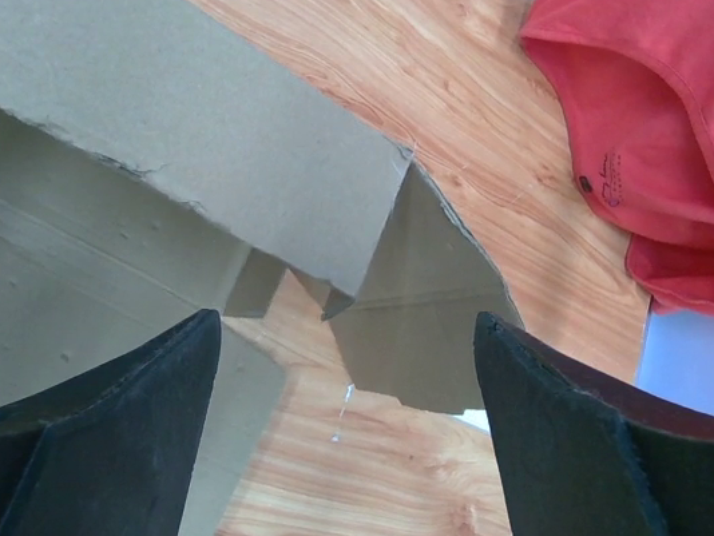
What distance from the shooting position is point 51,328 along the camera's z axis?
11.34 inches

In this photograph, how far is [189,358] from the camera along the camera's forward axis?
124mm

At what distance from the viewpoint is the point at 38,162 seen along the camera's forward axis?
0.292 meters

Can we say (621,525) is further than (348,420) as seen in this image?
No

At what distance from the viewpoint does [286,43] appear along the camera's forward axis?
1.219 feet

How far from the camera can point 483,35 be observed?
18.15 inches

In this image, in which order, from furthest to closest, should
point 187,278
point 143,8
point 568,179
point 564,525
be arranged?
1. point 568,179
2. point 187,278
3. point 143,8
4. point 564,525

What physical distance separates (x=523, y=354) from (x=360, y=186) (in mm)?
102

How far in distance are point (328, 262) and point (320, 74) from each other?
0.800 ft

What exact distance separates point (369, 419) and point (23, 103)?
0.975 feet

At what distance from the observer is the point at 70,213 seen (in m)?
0.297

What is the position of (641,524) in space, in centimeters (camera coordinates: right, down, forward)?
(3.6, 3.2, 6.6)

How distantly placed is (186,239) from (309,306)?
9.4 cm

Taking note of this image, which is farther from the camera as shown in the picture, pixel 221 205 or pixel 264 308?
pixel 264 308

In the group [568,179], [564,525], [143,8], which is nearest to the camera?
[564,525]

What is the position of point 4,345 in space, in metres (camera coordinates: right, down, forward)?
(-0.191, 0.042, 0.277)

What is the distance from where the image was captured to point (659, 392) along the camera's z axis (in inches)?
20.92

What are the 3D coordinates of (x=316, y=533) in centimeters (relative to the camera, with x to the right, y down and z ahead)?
(-2.7, 17.7, 34.8)

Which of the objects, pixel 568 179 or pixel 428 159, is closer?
pixel 428 159

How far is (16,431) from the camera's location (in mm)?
67

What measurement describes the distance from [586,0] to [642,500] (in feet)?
1.413

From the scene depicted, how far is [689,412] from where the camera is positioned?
81mm

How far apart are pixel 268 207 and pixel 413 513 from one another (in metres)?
0.297
